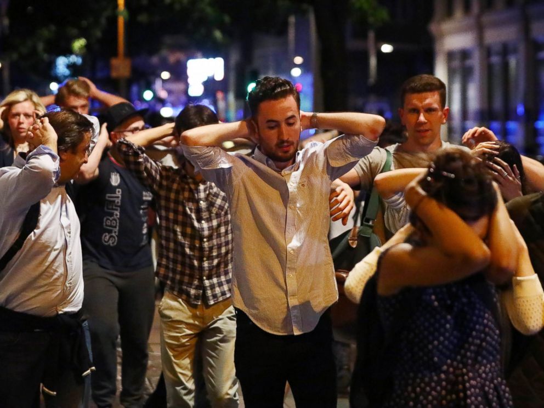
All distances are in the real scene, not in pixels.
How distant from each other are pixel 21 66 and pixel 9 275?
97.2 feet

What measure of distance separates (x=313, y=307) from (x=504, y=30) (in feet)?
98.8

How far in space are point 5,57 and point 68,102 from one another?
23.8m

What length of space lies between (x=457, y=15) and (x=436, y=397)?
3512 centimetres

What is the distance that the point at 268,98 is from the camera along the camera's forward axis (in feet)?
14.3

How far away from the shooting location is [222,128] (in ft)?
14.6

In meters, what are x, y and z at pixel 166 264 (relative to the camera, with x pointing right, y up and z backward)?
(-0.65, -0.38, -5.61)

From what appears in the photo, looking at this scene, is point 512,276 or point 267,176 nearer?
point 512,276

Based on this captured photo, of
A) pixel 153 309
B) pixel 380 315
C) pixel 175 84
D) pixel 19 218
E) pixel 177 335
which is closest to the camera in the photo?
pixel 380 315

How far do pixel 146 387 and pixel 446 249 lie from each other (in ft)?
15.7

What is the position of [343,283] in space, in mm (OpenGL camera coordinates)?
(414, -459, -5238)

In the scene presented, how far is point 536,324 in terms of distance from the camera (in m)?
3.40

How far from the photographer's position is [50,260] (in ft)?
14.6

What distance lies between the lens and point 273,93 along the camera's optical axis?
436 centimetres

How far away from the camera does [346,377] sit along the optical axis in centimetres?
722

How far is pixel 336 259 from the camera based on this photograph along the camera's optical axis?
5.33 meters

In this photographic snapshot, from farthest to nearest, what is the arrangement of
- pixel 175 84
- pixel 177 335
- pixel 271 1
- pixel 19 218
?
pixel 175 84 → pixel 271 1 → pixel 177 335 → pixel 19 218

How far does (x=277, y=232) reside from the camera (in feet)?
14.3

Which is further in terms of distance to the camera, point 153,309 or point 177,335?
point 153,309

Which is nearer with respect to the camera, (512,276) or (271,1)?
(512,276)

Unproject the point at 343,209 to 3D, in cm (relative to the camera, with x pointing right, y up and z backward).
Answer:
(35, -3, -452)

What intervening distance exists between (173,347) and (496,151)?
2.35m

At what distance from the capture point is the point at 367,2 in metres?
19.9
